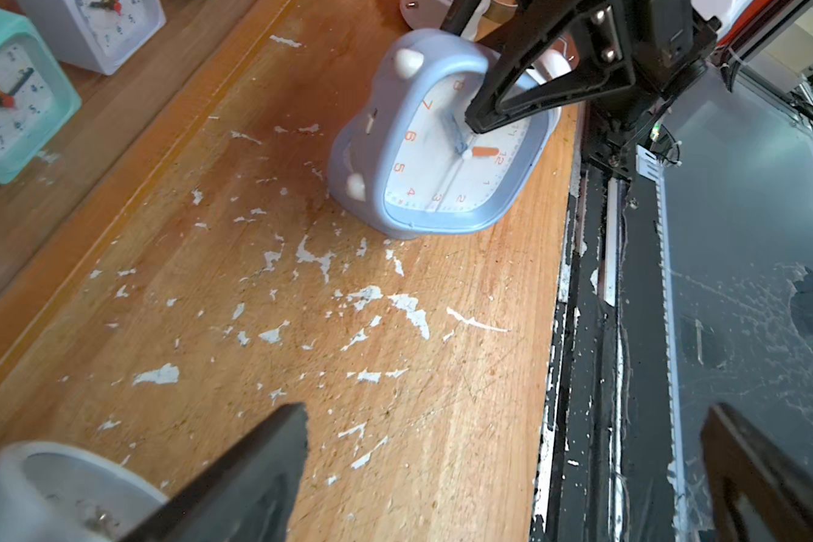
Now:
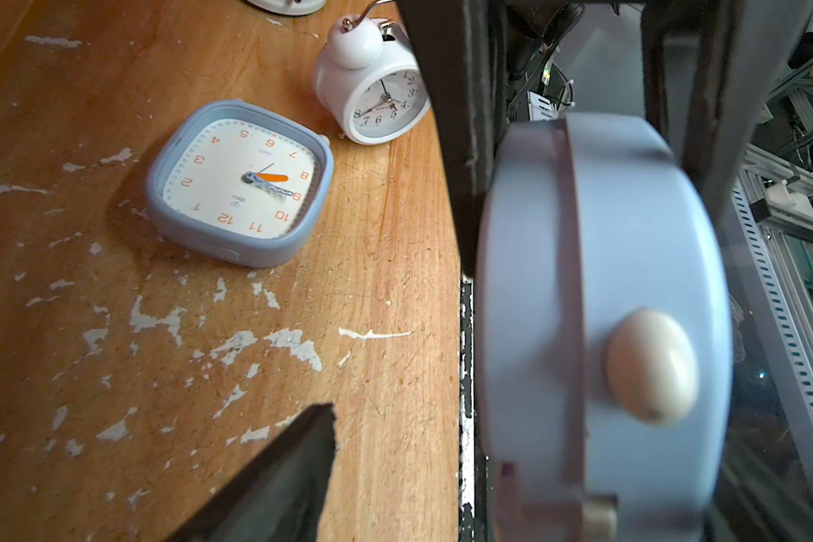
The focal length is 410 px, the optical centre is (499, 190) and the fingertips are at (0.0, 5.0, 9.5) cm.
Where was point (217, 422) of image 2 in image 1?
[343, 355]
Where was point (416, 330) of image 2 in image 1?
[512, 330]
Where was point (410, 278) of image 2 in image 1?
[512, 282]
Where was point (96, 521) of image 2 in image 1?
[246, 402]
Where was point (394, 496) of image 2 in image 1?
[474, 479]
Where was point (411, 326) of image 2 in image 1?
[508, 325]
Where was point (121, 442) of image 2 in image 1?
[274, 346]
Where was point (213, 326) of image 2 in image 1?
[352, 275]
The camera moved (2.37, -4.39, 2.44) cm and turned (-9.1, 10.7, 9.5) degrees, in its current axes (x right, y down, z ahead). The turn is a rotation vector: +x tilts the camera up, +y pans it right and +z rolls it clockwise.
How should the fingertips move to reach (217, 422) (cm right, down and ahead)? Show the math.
Same point in image 1: (343, 355)
Lens distortion: small
Corrected for the turn = (343, 355) rotated by (9.1, -10.7, -9.5) degrees = (286, 324)
Shift in y = 324 - 422 = -98 px
Pixels from centre = 324 - 190 = 134 px
Depth = (focal length · move down - pixels from centre · move ahead) / shift = (410 · (-4.39) - 134 · 2.44) / (-98) = (-1799.9 - 326.96) / (-98) = -2126.86 / (-98) = 21.7 cm
Right of the camera ≈ -15.0 cm
Down from the camera ≈ 11.6 cm
From the fingertips = (right, down, depth) - fingertips = (-15.0, 11.6, 21.7) - (0.0, 5.0, 9.5) = (-15.0, 6.6, 12.2) cm
Between the fingers? no
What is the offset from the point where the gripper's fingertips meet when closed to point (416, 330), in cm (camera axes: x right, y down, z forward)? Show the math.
Same point in image 1: (512, 330)
Lens distortion: small
Corrected for the turn = (512, 330) rotated by (9.1, -10.7, -9.5) degrees = (453, 264)
Shift in y = 264 - 330 = -66 px
Pixels from centre = 264 - 190 = 74 px
Depth = (focal length · move down - pixels from centre · move ahead) / shift = (410 · (-4.39) - 74 · 2.44) / (-66) = (-1799.9 - 180.56) / (-66) = -1980.46 / (-66) = 30.0 cm
Right of the camera ≈ -6.1 cm
Down from the camera ≈ 9.6 cm
From the fingertips = (right, down, depth) - fingertips = (-6.1, 9.6, 30.0) - (0.0, 5.0, 9.5) = (-6.1, 4.6, 20.5) cm
Between the fingers? no
